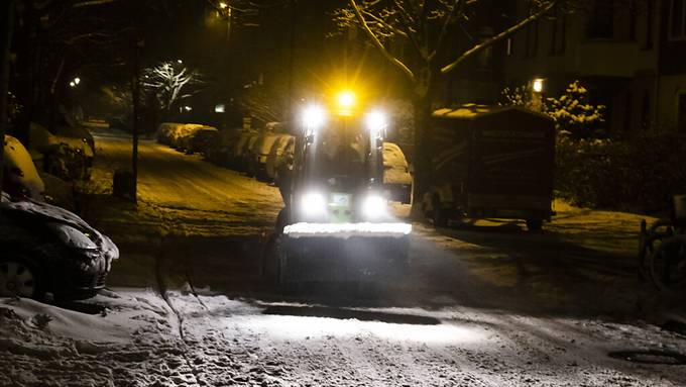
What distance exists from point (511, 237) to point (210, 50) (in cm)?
5643

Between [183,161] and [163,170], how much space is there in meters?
8.70

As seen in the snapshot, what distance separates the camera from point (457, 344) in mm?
9578

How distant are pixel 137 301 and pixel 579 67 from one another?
26292 millimetres

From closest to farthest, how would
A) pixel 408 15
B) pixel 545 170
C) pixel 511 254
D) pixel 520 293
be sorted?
1. pixel 520 293
2. pixel 511 254
3. pixel 545 170
4. pixel 408 15

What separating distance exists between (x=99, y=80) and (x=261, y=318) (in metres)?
50.8

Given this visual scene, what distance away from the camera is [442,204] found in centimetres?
2267

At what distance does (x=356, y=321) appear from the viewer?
10602mm

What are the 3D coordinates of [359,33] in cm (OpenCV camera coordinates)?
(58, -551, 3388)

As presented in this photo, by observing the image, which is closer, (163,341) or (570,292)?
(163,341)

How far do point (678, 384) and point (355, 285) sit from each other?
572 cm

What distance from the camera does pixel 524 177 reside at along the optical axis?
72.8ft

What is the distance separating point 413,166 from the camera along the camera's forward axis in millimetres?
26109

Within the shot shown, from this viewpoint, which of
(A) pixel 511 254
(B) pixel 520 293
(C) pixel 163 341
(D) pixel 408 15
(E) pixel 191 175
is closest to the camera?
(C) pixel 163 341

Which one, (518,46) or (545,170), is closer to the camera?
(545,170)

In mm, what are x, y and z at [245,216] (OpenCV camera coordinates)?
(-2316, 552, 23297)

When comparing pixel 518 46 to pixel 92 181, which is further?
pixel 518 46

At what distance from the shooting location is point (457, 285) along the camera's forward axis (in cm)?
1402

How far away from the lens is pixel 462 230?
2219cm

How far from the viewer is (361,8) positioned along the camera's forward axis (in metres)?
26.9

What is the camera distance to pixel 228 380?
767cm

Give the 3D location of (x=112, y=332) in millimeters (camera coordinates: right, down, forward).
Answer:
(-2098, 1267, 8914)

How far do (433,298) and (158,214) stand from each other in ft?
37.6
